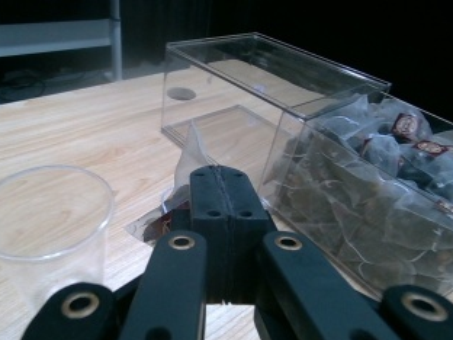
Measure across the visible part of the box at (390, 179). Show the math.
True size ≈ 15.8 cm
Edge pixels: (348, 274), (421, 111)
Size in pixels = sqrt((421 - 348)^2 + (274 - 111)^2) = 179 px
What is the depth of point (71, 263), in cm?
15.6
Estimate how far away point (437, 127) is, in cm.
29.3
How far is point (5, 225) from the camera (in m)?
0.174
